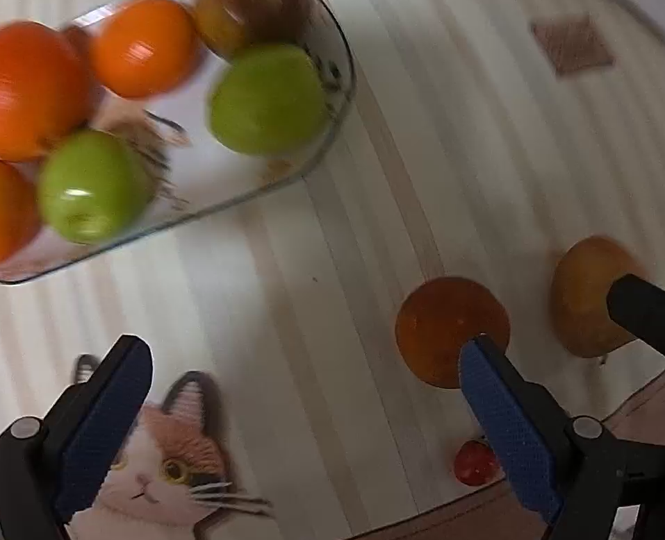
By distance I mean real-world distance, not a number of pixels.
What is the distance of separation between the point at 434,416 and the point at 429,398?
1.2 centimetres

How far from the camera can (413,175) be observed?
0.24m

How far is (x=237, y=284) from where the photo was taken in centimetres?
22.8

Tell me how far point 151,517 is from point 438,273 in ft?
0.74

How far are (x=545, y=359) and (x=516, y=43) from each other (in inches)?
8.49

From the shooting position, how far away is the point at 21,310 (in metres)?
0.22

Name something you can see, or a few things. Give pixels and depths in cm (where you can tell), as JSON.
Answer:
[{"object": "cherry tomato", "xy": [474, 464], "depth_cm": 21.2}, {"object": "brown card", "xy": [571, 55], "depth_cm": 25.7}, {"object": "yellow-orange pear-like fruit", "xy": [588, 298], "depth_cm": 19.3}, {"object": "cat-shaped mat", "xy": [162, 485], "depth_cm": 21.4}, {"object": "glass plate", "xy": [329, 138]}]

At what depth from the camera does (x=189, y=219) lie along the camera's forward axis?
0.21 m

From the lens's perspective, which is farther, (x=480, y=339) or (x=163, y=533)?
(x=163, y=533)

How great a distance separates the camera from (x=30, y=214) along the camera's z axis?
0.629 ft

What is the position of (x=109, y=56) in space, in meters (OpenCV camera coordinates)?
(-0.118, -0.111, 0.183)

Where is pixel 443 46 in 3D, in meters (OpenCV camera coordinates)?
(0.077, -0.146, 0.249)

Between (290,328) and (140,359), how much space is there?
0.12m

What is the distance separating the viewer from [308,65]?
0.607ft

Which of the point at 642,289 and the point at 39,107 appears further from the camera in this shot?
the point at 39,107

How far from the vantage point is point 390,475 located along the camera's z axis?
0.735ft

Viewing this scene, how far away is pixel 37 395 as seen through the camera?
21.3 centimetres

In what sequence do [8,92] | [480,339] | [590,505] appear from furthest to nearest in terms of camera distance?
[8,92]
[480,339]
[590,505]
